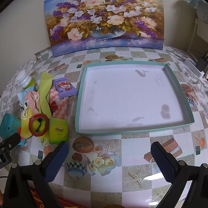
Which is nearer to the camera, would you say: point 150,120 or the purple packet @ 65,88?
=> Going with point 150,120.
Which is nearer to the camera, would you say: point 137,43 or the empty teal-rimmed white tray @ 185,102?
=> Going with the empty teal-rimmed white tray @ 185,102.
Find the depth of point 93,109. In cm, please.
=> Estimated at 25.1 cm.
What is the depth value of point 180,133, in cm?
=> Looks like 18.7 cm.
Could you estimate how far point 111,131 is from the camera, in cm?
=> Point 111,131 sits about 21.5 cm away.
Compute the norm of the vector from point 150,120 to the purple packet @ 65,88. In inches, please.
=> It's about 9.7 in.
